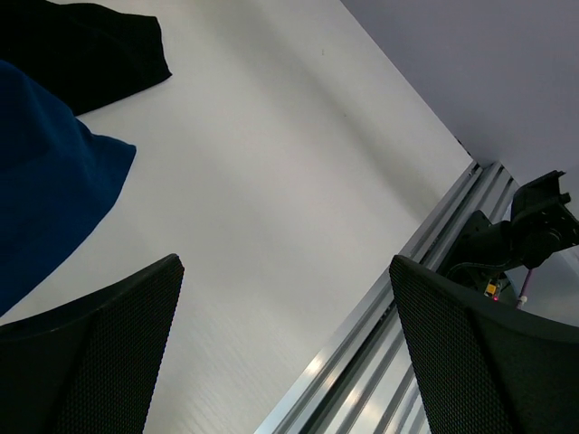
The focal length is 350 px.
How far away from the viewer does pixel (545, 177) sit?
(A) 86.6 centimetres
(B) 181.5 centimetres
(C) 41.3 centimetres
Answer: (C)
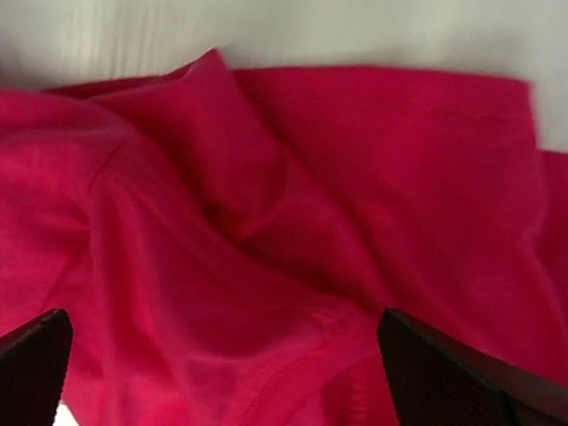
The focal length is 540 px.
How far away from the viewer does pixel (221, 280) sit?
(A) 18.4 centimetres
(B) 34.2 centimetres
Answer: (A)
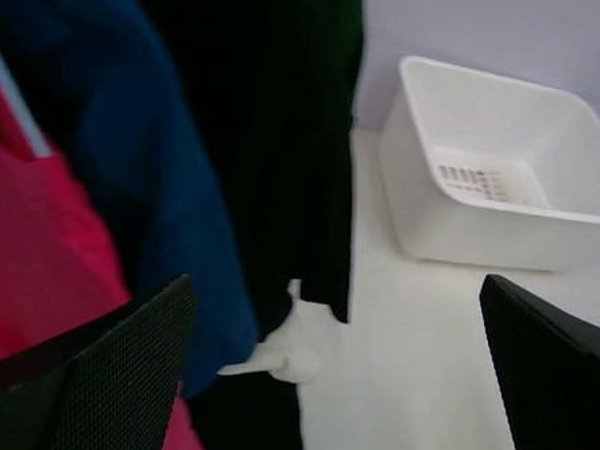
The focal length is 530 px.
How far away from the viewer does pixel (420, 268) sit?
(A) 72.4 centimetres
(B) 35.7 centimetres
Answer: (A)
